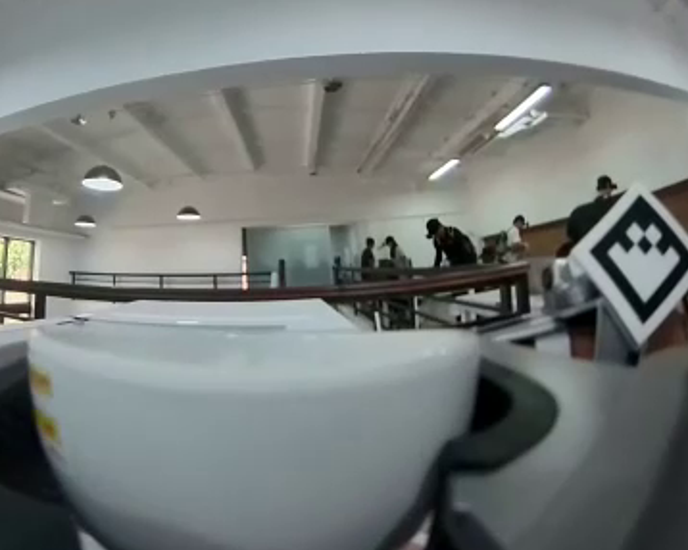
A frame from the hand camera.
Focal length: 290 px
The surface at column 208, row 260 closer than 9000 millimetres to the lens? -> yes
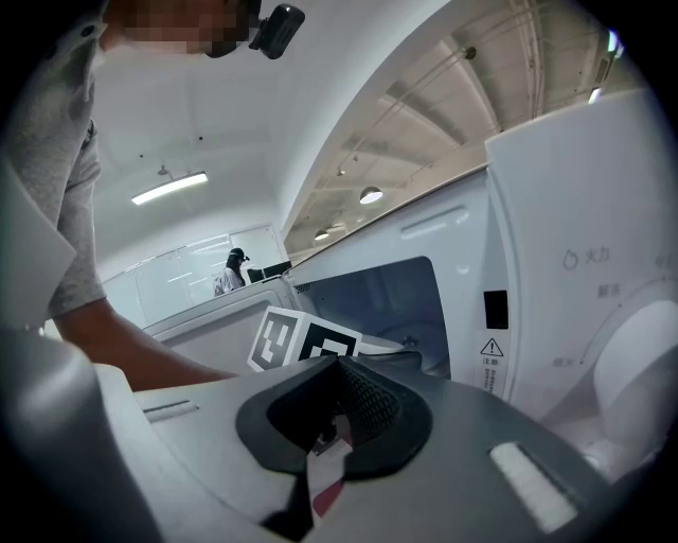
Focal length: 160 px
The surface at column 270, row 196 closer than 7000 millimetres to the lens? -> yes
